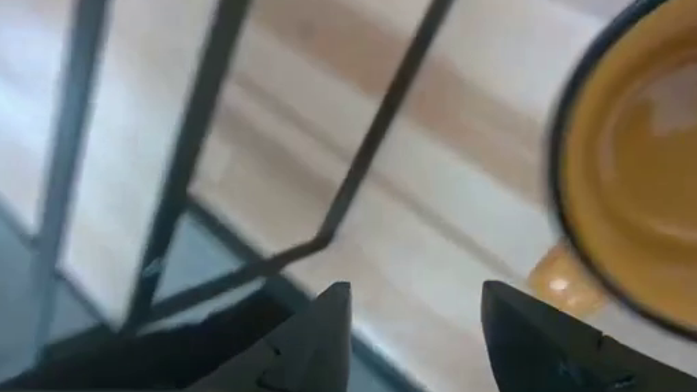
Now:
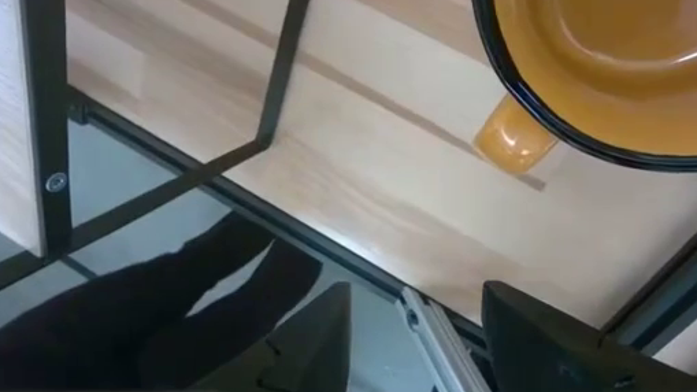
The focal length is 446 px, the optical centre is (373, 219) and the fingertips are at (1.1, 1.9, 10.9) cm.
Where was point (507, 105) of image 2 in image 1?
[560, 254]
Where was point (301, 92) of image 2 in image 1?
[364, 202]
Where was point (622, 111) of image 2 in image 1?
[669, 282]
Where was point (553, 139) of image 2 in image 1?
[604, 296]
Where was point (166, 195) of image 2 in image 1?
[229, 282]
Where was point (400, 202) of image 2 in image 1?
[442, 316]
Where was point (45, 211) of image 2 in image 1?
[137, 292]
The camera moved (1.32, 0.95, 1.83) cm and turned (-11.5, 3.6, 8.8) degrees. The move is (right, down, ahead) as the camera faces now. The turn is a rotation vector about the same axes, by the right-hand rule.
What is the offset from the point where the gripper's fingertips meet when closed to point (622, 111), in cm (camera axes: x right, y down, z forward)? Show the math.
In image 1: (669, 282)
Lens distortion: small
With the camera's turn undone = (669, 282) rotated by (11.5, -3.6, -8.8) degrees = (630, 149)
Disparity in y = 149 - 111 = 38 px
Pixels from centre = 149 - 219 = -70 px
Depth = (focal length * move down - pixels from centre * move ahead) / disparity = (446 * 0.95 - (-70) * 1.83) / 38 = (423.7 - (-128.1)) / 38 = 551.8 / 38 = 14.5 cm
Right of the camera = (x - centre x) * depth / focal length = (622 - 373) * 14.5 / 446 = 8.1 cm
Down from the camera = (y - centre y) * depth / focal length = (111 - 219) * 14.5 / 446 = -3.5 cm
From the fingertips = (right, down, depth) - fingertips = (8.1, -3.5, 14.5) - (1.1, 1.9, 10.9) = (7.0, -5.4, 3.6) cm
Between the fingers? no
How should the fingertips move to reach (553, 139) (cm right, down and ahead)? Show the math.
In image 1: (604, 296)
Lens distortion: small
With the camera's turn undone = (604, 296) rotated by (11.5, -3.6, -8.8) degrees = (570, 172)
Disparity in y = 172 - 139 = 33 px
Pixels from centre = 172 - 219 = -47 px
Depth = (focal length * move down - pixels from centre * move ahead) / disparity = (446 * 0.95 - (-47) * 1.83) / 33 = (423.7 - (-86.01)) / 33 = 509.71 / 33 = 15.4 cm
Right of the camera = (x - centre x) * depth / focal length = (553 - 373) * 15.4 / 446 = 6.2 cm
Down from the camera = (y - centre y) * depth / focal length = (139 - 219) * 15.4 / 446 = -2.8 cm
From the fingertips = (right, down, depth) - fingertips = (6.2, -2.8, 15.4) - (1.1, 1.9, 10.9) = (5.1, -4.7, 4.5) cm
Between the fingers? no
